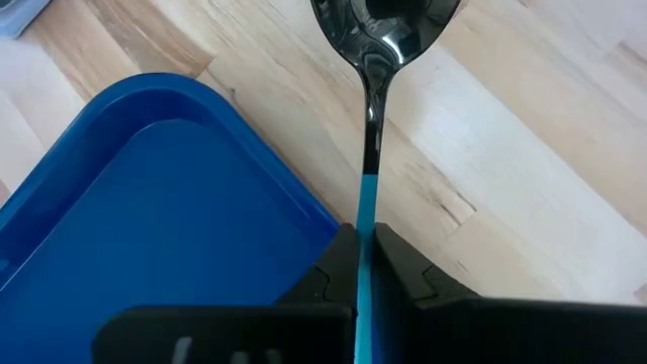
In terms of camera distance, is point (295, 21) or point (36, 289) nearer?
point (295, 21)

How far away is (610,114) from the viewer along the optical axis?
0.505 ft

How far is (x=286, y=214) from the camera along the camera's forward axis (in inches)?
7.38

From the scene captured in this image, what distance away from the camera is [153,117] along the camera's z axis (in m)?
0.204

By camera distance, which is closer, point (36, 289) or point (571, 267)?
point (571, 267)

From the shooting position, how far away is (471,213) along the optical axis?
6.56 inches

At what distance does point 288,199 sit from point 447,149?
9.0 centimetres

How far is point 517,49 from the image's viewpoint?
0.164 metres

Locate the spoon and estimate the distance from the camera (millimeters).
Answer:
(376, 61), 99 millimeters

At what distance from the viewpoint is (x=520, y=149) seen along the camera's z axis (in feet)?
0.532

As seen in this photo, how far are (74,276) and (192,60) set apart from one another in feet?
0.544

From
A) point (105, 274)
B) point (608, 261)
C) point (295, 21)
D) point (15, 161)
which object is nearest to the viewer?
point (608, 261)

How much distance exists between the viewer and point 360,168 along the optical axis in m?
0.180

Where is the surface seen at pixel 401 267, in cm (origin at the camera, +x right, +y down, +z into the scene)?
(1.6, 1.9, 7.5)

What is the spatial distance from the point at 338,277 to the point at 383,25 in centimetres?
7.3

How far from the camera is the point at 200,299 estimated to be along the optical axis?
0.199 m

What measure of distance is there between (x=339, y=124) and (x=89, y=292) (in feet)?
0.654

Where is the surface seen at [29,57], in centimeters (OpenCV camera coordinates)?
(-21.6, -9.3, 23.6)
